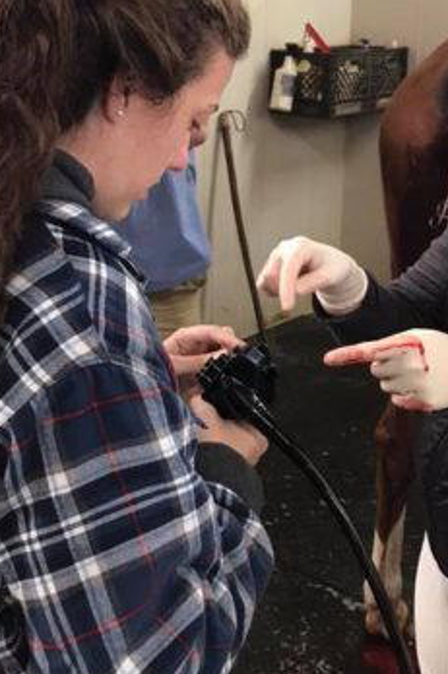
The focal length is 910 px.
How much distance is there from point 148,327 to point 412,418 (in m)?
1.48

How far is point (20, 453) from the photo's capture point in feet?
2.03

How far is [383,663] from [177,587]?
152 cm

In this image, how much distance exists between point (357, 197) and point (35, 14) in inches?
140

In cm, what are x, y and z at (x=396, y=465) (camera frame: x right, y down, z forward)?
(40, 29, 208)

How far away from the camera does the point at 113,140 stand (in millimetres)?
714

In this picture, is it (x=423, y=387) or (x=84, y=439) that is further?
(x=423, y=387)

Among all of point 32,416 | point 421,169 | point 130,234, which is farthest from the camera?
point 421,169

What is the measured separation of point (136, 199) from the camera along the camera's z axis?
0.76 metres

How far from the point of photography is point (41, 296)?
24.8 inches

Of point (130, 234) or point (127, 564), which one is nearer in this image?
point (127, 564)

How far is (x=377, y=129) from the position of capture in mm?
3918

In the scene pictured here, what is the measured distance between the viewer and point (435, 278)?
127cm

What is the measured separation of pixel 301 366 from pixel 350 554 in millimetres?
1225

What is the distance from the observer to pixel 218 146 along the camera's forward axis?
343cm

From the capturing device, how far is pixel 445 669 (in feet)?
4.21

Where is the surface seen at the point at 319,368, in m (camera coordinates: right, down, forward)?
(0.37, 0.12, 3.55)

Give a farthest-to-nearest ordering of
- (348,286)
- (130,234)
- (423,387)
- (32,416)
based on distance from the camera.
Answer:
(130,234) > (348,286) > (423,387) > (32,416)

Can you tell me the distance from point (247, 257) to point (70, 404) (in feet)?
9.56

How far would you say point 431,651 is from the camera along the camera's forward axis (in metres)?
1.29

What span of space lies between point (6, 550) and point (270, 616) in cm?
165

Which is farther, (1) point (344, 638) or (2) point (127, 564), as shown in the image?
(1) point (344, 638)

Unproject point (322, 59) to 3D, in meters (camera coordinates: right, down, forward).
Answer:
(0.37, -1.05, 3.38)
